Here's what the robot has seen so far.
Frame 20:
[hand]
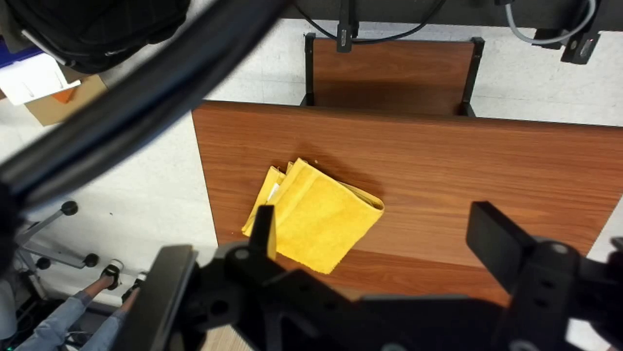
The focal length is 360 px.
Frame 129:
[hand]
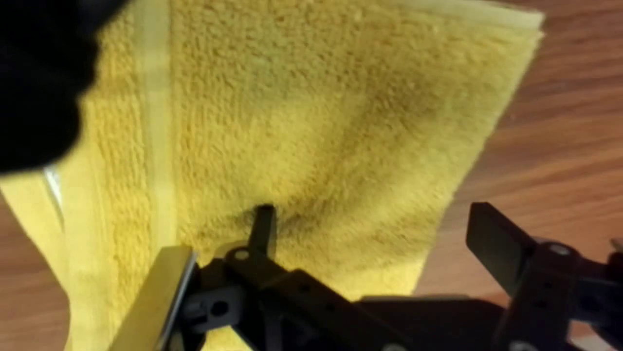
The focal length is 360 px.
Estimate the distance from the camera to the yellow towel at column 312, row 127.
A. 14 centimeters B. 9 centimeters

A

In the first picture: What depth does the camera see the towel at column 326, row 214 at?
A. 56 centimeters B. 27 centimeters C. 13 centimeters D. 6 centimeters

A

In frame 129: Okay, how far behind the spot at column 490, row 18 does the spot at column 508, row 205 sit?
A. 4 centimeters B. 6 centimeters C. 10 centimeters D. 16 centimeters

B

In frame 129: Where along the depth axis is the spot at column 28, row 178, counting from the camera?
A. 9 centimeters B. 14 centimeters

B

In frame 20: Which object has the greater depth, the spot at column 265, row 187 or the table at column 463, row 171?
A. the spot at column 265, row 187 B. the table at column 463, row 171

A

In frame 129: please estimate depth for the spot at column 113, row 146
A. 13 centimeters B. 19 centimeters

A

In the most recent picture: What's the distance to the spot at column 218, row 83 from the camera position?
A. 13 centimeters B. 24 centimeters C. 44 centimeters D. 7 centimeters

A

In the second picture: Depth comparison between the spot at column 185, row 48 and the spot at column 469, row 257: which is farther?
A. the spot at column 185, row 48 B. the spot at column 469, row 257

B

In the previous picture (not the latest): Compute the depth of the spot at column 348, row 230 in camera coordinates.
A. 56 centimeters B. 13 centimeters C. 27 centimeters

A

